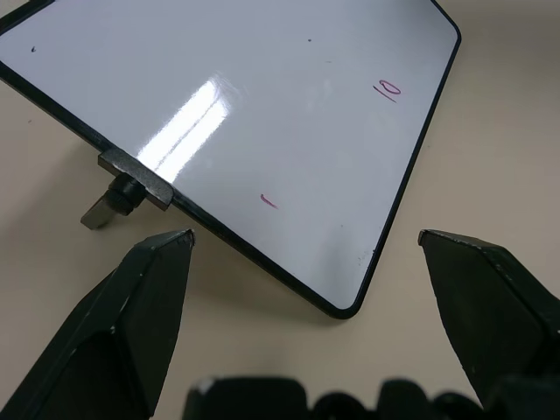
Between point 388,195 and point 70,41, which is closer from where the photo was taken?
point 70,41

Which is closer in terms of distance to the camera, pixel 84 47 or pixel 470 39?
pixel 84 47

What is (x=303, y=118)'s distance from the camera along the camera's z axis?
0.19 metres

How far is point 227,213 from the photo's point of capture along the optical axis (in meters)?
0.15

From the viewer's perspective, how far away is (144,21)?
16.1cm

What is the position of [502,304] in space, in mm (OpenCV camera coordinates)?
(45, 19, 68)

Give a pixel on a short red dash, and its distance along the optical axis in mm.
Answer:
[266, 200], 166 mm

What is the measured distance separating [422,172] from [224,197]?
139 mm

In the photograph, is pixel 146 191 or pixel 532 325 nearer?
pixel 532 325

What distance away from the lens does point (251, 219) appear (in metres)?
0.16

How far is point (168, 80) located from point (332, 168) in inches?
3.68

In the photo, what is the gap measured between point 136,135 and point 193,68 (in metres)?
0.05

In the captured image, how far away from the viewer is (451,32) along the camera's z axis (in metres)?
0.29

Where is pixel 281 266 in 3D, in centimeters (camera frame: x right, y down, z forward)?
(0.1, 2.5, 16.1)

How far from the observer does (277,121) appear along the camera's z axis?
0.596ft

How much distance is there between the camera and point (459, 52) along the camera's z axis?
0.969ft

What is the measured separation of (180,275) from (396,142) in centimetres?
17.4

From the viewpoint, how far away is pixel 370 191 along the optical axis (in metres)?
0.20
